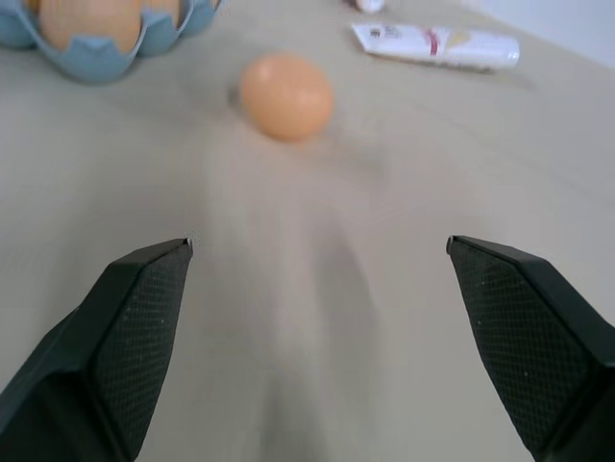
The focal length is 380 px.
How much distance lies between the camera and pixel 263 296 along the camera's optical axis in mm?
139

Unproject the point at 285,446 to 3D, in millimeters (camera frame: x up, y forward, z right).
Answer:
(-63, 110, -5)

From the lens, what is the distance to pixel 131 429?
0.218 feet

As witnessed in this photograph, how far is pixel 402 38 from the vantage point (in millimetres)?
309

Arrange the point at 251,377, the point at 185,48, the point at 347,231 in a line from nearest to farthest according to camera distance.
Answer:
the point at 251,377 < the point at 347,231 < the point at 185,48

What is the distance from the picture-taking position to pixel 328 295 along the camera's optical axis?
147 mm

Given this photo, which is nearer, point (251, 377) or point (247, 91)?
point (251, 377)

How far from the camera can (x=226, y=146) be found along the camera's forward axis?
0.191m

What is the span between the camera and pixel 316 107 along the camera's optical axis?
17.6cm

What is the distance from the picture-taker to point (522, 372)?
0.071m

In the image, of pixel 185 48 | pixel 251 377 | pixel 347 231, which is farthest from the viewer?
pixel 185 48

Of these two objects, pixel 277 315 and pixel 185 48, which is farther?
pixel 185 48

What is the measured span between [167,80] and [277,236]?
0.122 metres

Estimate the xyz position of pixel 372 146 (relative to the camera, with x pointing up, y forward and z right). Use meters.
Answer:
(0.048, 0.220, 0.041)

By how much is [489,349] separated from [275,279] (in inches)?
3.20

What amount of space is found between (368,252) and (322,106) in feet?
0.237

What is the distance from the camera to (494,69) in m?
0.377

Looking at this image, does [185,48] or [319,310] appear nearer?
[319,310]

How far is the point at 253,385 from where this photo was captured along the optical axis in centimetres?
11.9

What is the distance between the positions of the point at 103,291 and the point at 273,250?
8.9 centimetres

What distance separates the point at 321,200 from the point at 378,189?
0.035 meters

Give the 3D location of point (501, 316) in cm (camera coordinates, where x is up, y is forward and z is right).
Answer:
(-1.8, 7.8, 4.2)

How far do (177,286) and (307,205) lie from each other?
94 mm
